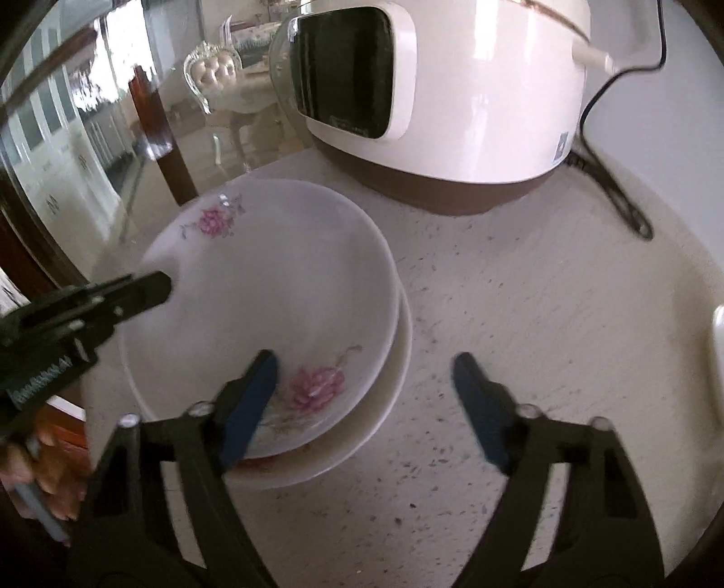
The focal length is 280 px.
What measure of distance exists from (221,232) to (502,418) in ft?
0.504

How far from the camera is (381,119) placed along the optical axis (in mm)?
117

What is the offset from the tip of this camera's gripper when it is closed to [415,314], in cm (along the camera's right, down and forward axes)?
(2.7, -2.3, 2.6)

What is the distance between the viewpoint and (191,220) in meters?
0.125

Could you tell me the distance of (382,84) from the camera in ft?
0.333

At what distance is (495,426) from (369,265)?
81 mm

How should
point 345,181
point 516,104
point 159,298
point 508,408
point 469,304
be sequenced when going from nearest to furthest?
point 508,408, point 516,104, point 159,298, point 469,304, point 345,181

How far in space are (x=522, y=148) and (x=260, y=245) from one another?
0.150 metres

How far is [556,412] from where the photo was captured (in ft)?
0.374

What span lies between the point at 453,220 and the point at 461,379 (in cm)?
13.5

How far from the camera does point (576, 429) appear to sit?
0.199ft

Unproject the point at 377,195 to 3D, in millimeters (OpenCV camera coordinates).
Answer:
(9, -76, 219)

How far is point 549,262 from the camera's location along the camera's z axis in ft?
0.568

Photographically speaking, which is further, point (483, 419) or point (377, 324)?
point (377, 324)

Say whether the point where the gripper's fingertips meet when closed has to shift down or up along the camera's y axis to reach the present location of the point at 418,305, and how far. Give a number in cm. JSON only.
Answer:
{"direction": "up", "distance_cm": 2.7}

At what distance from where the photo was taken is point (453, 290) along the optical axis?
0.538 ft

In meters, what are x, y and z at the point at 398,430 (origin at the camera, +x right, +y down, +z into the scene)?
(0.015, 0.066, 0.119)

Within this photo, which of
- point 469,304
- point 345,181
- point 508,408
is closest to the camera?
point 508,408

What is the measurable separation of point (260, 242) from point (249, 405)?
9.1 centimetres

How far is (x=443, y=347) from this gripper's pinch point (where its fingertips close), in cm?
4.3

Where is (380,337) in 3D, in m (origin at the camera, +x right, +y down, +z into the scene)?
(0.005, 0.018, 0.103)

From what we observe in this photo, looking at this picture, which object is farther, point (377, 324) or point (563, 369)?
point (563, 369)

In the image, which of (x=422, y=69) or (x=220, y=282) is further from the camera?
(x=220, y=282)

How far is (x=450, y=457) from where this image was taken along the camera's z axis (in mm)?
110

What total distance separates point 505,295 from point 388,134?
11.6 cm

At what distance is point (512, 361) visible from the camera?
0.442ft

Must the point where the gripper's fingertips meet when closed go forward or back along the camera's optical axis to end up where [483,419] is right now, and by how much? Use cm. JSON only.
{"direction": "back", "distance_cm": 5.0}
